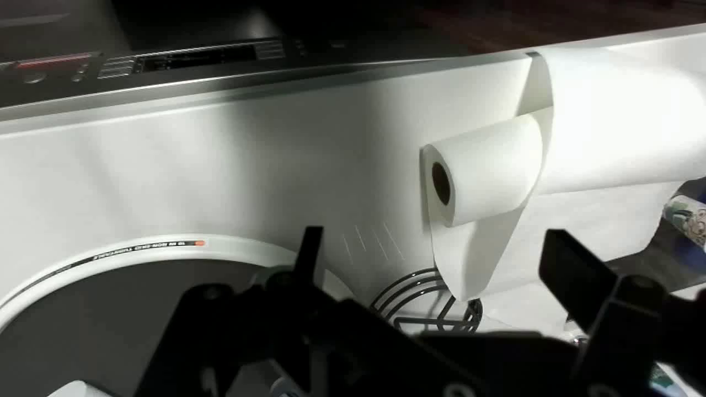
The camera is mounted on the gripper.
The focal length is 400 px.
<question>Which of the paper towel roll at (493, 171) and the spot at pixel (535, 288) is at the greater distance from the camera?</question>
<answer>I'd go with the spot at pixel (535, 288).</answer>
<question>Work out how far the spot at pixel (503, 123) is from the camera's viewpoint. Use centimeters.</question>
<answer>Roughly 40.0 centimeters from the viewpoint.</answer>
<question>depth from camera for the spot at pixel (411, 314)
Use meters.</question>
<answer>Roughly 0.575 meters from the viewpoint.</answer>
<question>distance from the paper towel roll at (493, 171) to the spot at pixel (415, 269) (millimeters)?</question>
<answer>roughly 204 millimeters</answer>
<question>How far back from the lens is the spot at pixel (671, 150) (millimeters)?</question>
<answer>Close to 400 millimeters.</answer>
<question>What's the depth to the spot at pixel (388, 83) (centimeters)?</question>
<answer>38.4 centimeters from the camera.</answer>
